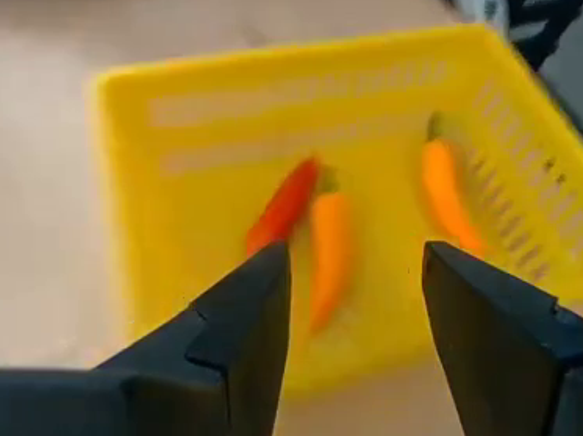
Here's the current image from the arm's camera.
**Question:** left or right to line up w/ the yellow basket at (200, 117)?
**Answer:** left

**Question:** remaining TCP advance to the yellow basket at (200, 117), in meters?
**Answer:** 0.085

